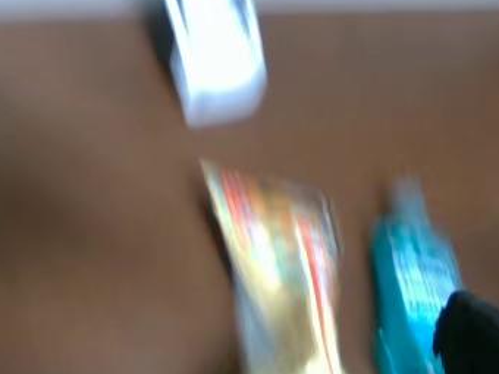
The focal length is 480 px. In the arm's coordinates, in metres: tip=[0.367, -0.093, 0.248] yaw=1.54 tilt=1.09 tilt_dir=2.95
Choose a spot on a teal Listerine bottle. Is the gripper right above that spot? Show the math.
Teal Listerine bottle: at (417, 277)
Spot straight below the gripper: below the picture
Error right in the picture: about 0.256 m
Error up in the picture: about 0.115 m
Picture right, in the arm's axes = (cos(yaw), sin(yaw)) = (cos(1.54), sin(1.54)) = (0.031, 1.000)
Picture up, in the arm's axes = (-sin(yaw), cos(yaw)) = (-1.000, 0.031)
Move = error right * picture right + error up * picture up = 0.256 * (0.031, 1.000) + 0.115 * (-1.000, 0.031) = (-0.107, 0.260) m
New position = tip + move = (0.367, -0.093) + (-0.107, 0.260) = (0.260, 0.167) m
Length of the move = sqrt((-0.107)^2 + 0.260^2) = 0.281 m
Lined up (within 0.02 m)? 0.281 >= 0.02, so no
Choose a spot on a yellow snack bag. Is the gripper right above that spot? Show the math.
Yellow snack bag: at (273, 214)
Spot straight below the gripper: below the picture
Error right in the picture: about 0.117 m
Error up in the picture: about 0.140 m
Picture right, in the arm's axes = (cos(yaw), sin(yaw)) = (cos(1.54), sin(1.54)) = (0.031, 1.000)
Picture up, in the arm's axes = (-sin(yaw), cos(yaw)) = (-1.000, 0.031)
Move = error right * picture right + error up * picture up = 0.117 * (0.031, 1.000) + 0.140 * (-1.000, 0.031) = (-0.136, 0.121) m
New position = tip + move = (0.367, -0.093) + (-0.136, 0.121) = (0.231, 0.028) m
Length of the move = sqrt((-0.136)^2 + 0.121^2) = 0.182 m
Lined up (within 0.02 m)? 0.182 >= 0.02, so no
